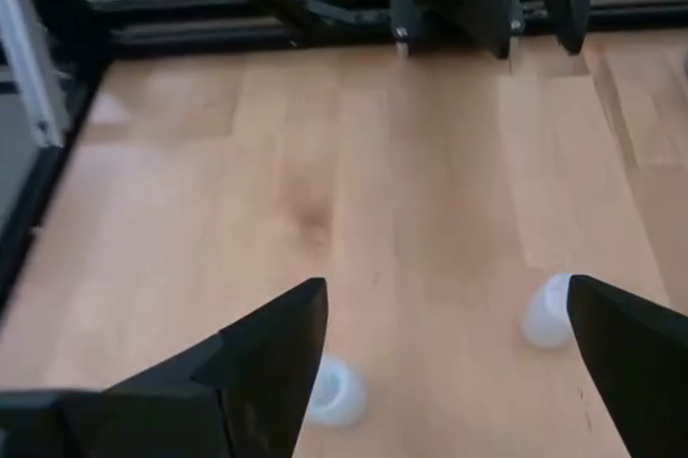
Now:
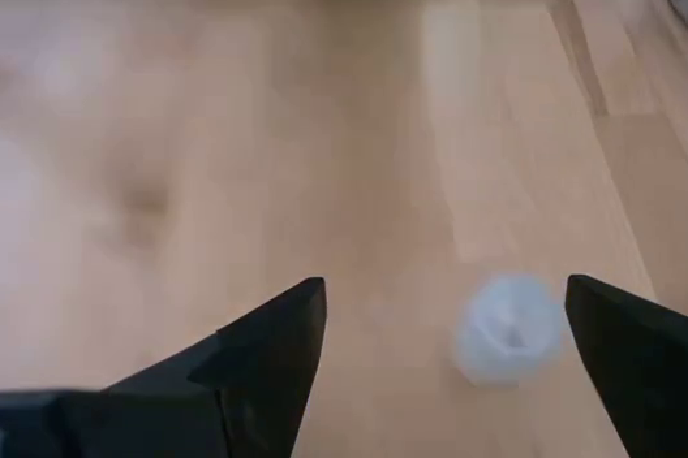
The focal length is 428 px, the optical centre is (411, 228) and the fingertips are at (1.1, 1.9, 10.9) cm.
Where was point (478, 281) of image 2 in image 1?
[540, 280]
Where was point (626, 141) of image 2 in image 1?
[650, 185]
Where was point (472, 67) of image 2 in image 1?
[534, 127]
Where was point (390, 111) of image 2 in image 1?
[475, 157]
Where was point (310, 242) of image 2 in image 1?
[423, 248]
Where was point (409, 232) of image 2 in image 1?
[490, 244]
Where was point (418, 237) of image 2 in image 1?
[497, 247]
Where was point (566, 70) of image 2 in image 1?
[605, 131]
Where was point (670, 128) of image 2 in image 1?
[685, 176]
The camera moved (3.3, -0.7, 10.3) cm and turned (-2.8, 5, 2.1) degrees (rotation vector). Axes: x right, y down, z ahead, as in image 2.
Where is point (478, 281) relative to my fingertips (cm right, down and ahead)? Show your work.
Same point in image 1: (540, 280)
Lens distortion: small
With the camera's turn undone = (540, 280) rotated by (2.8, -5, -2.1) degrees = (501, 254)
Parallax in y = 254 - 281 = -27 px
Pixels from centre = 254 - 228 = 26 px
Depth = (focal length * move down - pixels from centre * move ahead) / parallax = (428 * (-0.7) - 26 * 10.3) / (-27) = (-299.6 - 267.8) / (-27) = -567.4 / (-27) = 21.0 cm
Right of the camera = (x - centre x) * depth / focal length = (478 - 411) * 21.0 / 428 = 3.3 cm
Down from the camera = (y - centre y) * depth / focal length = (281 - 228) * 21.0 / 428 = 2.6 cm
Offset = (right, down, depth) - fingertips = (3.3, 2.6, 21.0) - (1.1, 1.9, 10.9) = (2.2, 0.7, 10.1) cm
Is that point where the fingertips would close? no
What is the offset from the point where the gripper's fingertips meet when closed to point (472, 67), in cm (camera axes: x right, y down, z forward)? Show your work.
Same point in image 1: (534, 127)
Lens distortion: small
With the camera's turn undone = (534, 127) rotated by (2.8, -5, -2.1) degrees = (492, 103)
Parallax in y = 103 - 67 = 36 px
Pixels from centre = 103 - 228 = -125 px
Depth = (focal length * move down - pixels from centre * move ahead) / parallax = (428 * (-0.7) - (-125) * 10.3) / 36 = (-299.6 - (-1287.5)) / 36 = 987.9 / 36 = 27.4 cm
Right of the camera ≈ 4.0 cm
Down from the camera ≈ -10.5 cm
Offset = (right, down, depth) - fingertips = (4.0, -10.5, 27.4) - (1.1, 1.9, 10.9) = (2.9, -12.4, 16.5) cm
Is that point where the fingertips would close? no
